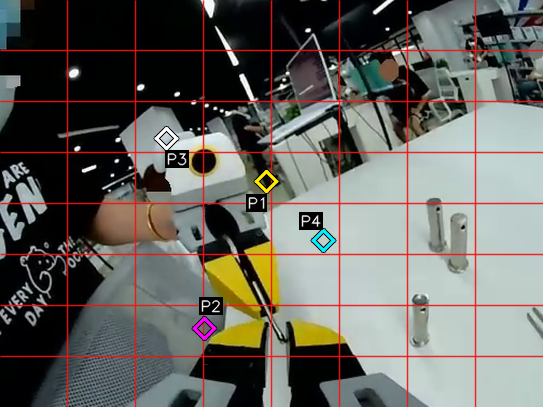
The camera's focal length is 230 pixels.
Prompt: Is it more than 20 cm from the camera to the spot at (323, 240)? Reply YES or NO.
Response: YES

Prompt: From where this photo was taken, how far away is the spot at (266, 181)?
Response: roughly 381.1 cm

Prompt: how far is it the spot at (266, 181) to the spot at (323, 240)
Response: roughly 346.7 cm

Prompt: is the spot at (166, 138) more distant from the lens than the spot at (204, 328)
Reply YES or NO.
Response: NO

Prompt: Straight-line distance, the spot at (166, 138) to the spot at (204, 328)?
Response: roughly 27.4 cm

